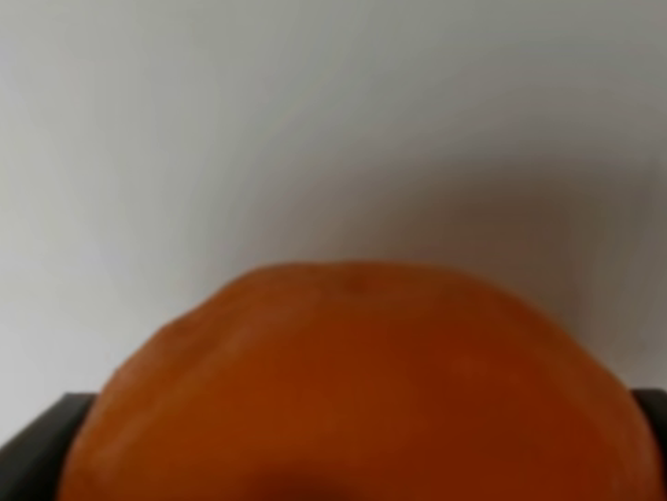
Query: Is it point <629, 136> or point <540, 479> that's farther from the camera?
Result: point <629, 136>
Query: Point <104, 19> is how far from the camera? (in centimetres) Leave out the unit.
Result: 13.3
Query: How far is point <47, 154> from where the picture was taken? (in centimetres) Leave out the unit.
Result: 14.2
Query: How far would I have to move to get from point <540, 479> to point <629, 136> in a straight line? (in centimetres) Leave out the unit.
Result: 6.6
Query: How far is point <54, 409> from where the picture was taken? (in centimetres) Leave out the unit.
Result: 11.8
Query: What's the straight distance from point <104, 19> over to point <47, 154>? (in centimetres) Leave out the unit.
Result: 2.6
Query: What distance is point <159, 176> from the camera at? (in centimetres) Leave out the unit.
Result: 14.0
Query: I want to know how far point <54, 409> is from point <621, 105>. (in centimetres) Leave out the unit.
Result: 9.4
